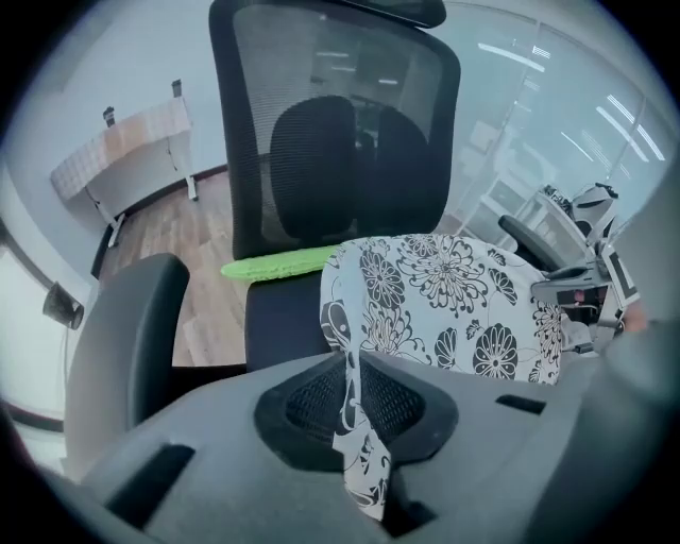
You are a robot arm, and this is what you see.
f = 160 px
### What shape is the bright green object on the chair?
It is long and narrow with a rounded end.

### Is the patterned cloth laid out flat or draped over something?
The patterned cloth is draped, with a narrow strip of it hanging down at the front.

### Give me the depth of the spot at pixel (492, 235). Reply in plain English.
Maybe 128.1 cm.

### What's the distance to the backrest at (334, 139) from the camera position? Reply in plain English.
The depth is 20.5 cm.

### Estimate the distance between the camera and the spot at pixel (256, 142). Reply in plain English.
16.3 cm or so.

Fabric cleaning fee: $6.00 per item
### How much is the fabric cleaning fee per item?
The fabric cleaning fee is $6.00 per item.

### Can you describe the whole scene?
A black mesh office chair stands in a room with a wood-look floor and pale walls. A long green object and a white cloth with a black floral pattern are on the chair. Glass panels and some equipment are visible on the right, and a table stands against the wall on the left.

